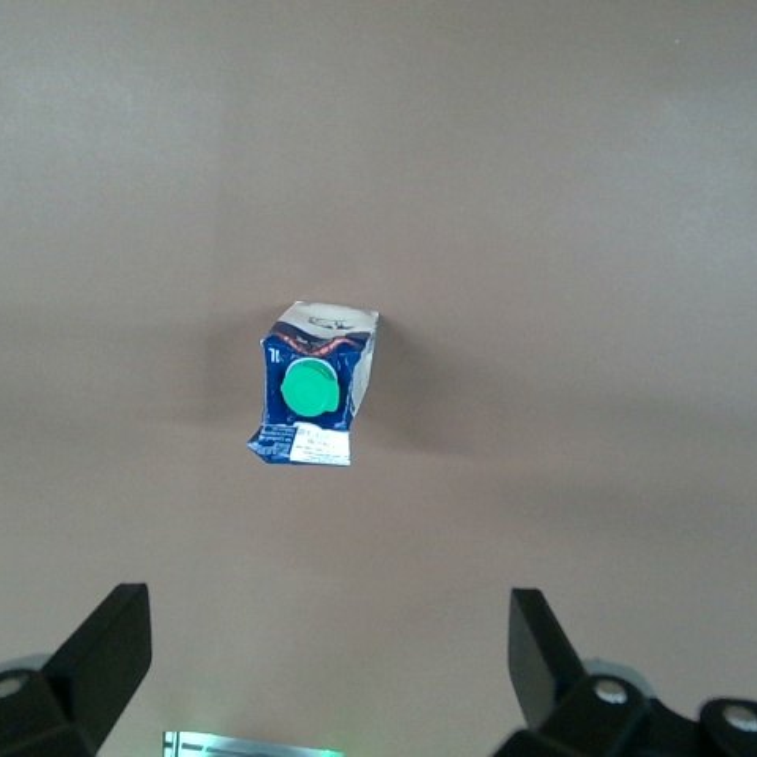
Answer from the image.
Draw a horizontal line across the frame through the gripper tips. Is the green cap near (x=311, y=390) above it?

yes

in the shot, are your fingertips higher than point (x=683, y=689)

yes

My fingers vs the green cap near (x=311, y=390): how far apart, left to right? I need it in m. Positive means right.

-0.025

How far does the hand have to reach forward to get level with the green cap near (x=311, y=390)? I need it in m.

0.196

